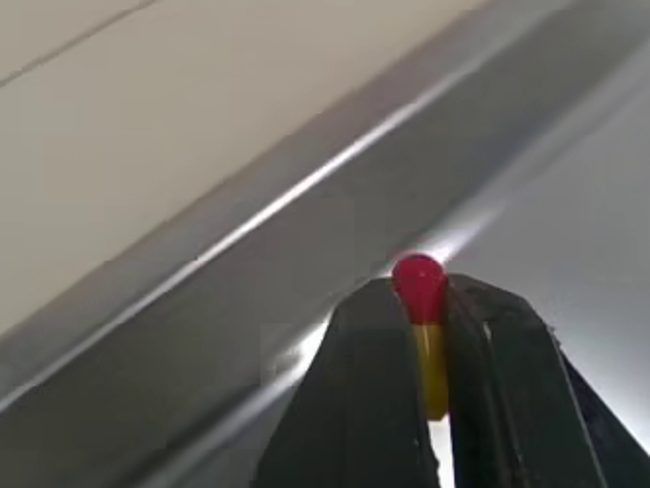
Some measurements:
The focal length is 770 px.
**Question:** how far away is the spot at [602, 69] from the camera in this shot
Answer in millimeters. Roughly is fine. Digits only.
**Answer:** 180

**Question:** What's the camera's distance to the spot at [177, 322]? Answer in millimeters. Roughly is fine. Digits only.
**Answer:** 141

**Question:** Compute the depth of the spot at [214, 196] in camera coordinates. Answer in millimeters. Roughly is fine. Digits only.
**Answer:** 142

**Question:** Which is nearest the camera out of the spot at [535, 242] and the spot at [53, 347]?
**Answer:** spot at [53, 347]

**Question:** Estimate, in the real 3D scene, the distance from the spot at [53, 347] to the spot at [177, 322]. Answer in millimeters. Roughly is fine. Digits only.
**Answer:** 21

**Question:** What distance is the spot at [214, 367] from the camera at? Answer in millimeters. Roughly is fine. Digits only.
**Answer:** 145

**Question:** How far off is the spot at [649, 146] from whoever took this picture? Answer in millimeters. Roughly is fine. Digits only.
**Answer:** 170

